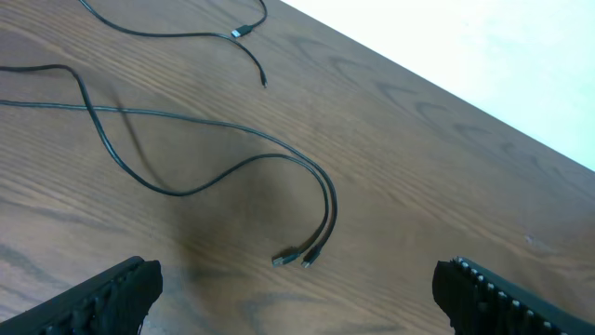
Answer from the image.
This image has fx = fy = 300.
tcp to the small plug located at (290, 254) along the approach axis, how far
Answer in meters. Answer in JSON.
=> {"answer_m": 0.225}
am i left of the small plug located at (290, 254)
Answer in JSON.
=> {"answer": false}
